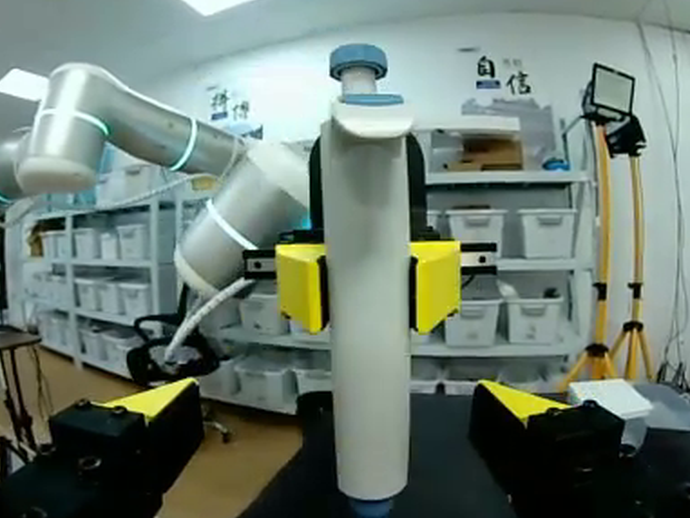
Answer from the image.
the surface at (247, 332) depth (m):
2.1
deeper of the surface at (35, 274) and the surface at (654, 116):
surface at (35, 274)
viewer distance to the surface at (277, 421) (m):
2.1
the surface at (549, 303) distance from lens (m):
1.6
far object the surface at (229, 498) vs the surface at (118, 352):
surface at (118, 352)
